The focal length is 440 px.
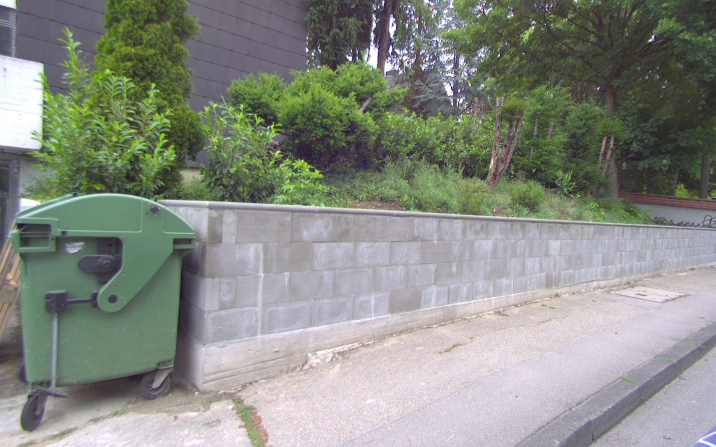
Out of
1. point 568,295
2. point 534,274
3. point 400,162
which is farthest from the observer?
point 400,162

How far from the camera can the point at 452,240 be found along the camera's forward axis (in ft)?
17.3

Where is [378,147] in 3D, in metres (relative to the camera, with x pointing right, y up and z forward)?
(0.42, 1.50, 8.99)

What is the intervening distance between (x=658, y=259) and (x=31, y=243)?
12.0 metres

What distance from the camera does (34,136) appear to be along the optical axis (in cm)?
391

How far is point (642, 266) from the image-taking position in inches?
377

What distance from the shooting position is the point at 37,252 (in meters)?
2.68

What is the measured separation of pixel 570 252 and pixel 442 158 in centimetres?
457

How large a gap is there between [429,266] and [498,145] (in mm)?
6408

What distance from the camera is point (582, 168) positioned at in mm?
13177

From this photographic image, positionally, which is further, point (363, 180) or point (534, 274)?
point (363, 180)

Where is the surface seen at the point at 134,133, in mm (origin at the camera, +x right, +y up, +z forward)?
(-2245, 872, 4409)

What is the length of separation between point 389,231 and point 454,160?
22.8ft

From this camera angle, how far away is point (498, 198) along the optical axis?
944cm

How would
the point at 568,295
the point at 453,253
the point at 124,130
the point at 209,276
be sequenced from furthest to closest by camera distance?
the point at 568,295 > the point at 453,253 > the point at 124,130 > the point at 209,276

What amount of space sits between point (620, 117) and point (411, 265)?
16563mm

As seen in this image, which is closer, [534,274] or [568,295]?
[534,274]

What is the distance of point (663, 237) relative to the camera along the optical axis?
1053 cm

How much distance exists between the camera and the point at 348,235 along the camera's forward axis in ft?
13.8

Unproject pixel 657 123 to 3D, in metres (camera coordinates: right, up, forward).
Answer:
(11.30, 3.62, 16.29)

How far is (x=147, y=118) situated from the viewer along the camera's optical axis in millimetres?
4544

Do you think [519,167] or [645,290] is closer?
[645,290]

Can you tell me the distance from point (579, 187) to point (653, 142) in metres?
6.00
